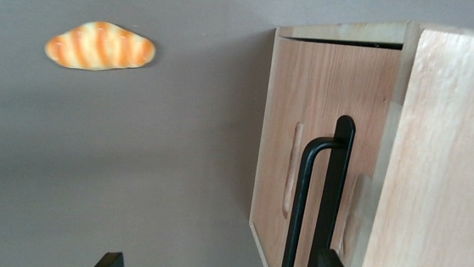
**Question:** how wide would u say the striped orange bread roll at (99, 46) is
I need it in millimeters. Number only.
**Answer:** 63

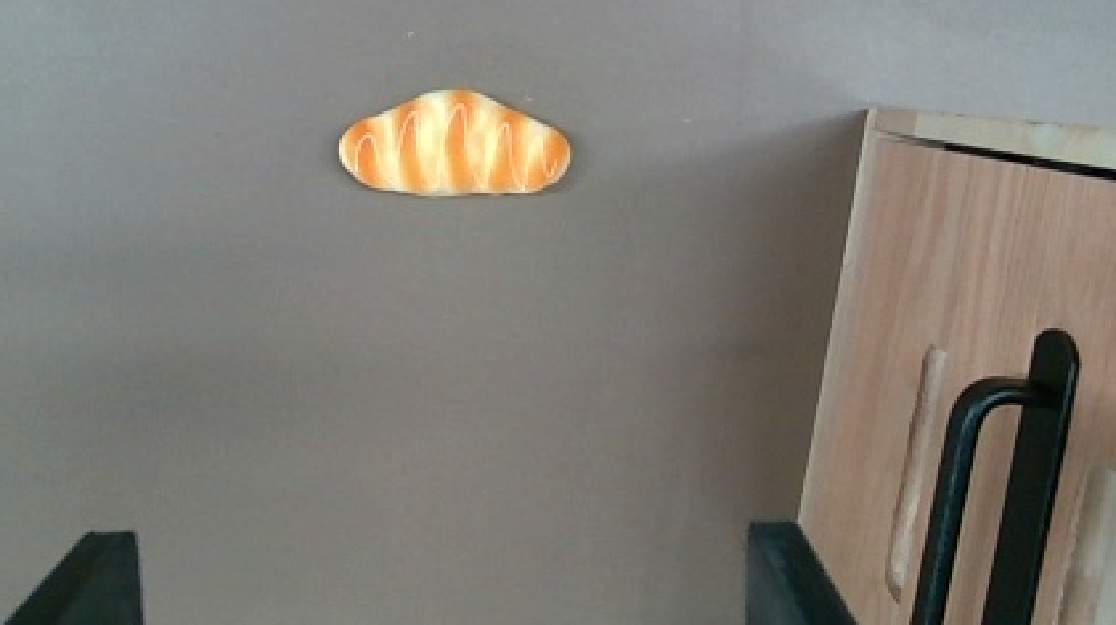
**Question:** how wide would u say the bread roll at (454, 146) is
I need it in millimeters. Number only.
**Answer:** 62

